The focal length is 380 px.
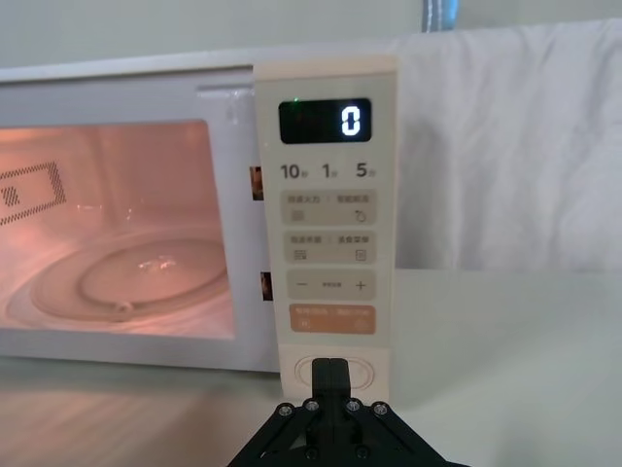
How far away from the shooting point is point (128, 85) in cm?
22.2

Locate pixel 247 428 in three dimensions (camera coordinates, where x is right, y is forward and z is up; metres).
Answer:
(-0.047, 0.286, -0.145)

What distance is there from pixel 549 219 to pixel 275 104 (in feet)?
1.63

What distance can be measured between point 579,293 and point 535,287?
0.152 ft

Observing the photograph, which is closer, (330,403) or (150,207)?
(330,403)

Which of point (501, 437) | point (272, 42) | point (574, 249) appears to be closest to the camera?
point (501, 437)

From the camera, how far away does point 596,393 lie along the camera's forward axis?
305 mm

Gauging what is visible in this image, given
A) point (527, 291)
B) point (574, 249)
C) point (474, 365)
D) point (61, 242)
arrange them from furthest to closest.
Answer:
point (574, 249), point (61, 242), point (527, 291), point (474, 365)

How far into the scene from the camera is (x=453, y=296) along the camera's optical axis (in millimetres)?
451

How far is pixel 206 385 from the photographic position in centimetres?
32.8

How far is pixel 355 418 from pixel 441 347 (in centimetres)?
25.6

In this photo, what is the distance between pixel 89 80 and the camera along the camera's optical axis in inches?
8.87

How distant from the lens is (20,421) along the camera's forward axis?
0.984ft

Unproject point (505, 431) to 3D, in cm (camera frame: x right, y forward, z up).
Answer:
(14.2, 27.6, -14.2)

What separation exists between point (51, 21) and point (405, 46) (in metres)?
0.72

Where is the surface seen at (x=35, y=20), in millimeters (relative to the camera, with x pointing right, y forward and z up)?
(-554, 766, 433)

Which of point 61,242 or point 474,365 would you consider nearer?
point 474,365

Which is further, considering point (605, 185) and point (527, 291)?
point (605, 185)

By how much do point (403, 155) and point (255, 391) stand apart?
384mm

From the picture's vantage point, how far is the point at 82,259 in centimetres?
46.7

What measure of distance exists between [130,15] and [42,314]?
2.079 feet

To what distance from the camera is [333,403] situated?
0.471ft

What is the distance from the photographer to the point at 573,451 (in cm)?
25.9
